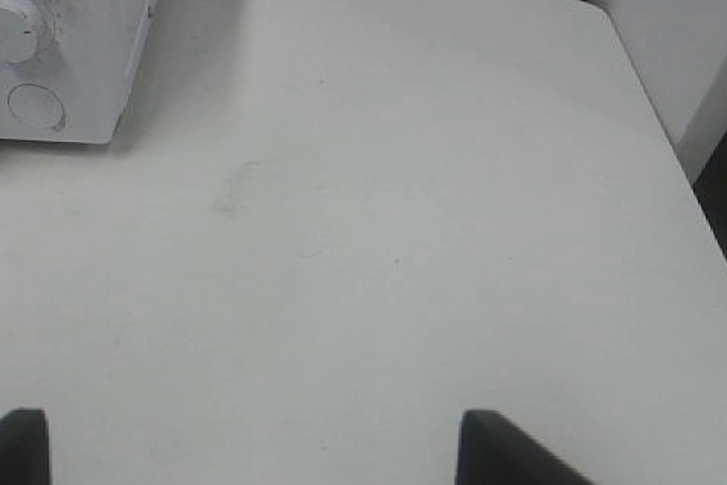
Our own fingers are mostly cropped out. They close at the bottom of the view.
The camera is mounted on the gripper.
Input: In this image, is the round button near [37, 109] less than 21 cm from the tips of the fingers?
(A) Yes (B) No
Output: (B) No
